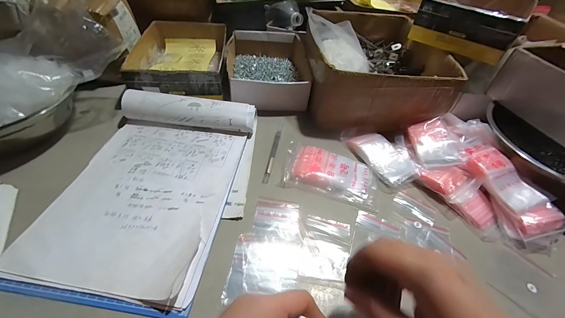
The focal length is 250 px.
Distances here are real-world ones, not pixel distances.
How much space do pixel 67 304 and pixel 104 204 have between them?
0.118m

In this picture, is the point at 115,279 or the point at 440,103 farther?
the point at 440,103

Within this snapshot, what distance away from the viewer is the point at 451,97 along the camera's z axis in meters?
0.449

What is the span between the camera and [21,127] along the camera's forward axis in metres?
0.356

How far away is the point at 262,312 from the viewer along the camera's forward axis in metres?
0.204

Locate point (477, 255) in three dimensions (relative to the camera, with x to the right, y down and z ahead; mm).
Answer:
(259, 129, 335)

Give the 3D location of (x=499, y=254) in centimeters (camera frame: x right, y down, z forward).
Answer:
(29.1, 12.8, 33.8)

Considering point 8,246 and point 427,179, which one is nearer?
point 8,246

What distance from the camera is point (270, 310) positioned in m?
0.204

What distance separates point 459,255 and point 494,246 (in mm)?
61

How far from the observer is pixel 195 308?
265mm

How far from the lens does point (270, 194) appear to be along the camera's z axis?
37.3 cm

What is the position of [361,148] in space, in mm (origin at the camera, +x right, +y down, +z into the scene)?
(139, -19, 442)

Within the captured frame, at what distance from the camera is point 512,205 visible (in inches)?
14.24

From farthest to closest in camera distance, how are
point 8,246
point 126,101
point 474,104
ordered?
point 474,104
point 126,101
point 8,246

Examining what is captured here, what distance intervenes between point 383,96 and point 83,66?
0.508 m

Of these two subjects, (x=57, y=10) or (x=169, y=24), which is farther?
(x=169, y=24)

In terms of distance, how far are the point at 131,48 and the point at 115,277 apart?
446 mm

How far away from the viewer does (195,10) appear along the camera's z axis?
641mm

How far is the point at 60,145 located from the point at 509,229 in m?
0.699

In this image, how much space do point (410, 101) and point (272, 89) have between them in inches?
9.68

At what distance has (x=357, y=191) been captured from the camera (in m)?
0.378

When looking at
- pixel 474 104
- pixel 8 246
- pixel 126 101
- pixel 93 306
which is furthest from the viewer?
pixel 474 104
